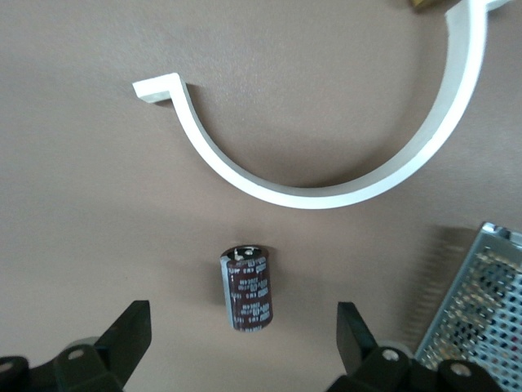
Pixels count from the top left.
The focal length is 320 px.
**Question:** the move, not forward, that aims the claw at the electrolytic capacitor @ (x=247, y=288)?
**Answer:** Right: 1 mm, up: 7 mm

**Question:** How far in front of the end effector tip, along its axis, is the electrolytic capacitor @ (x=247, y=288)?
**Answer:** Roughly 25 mm

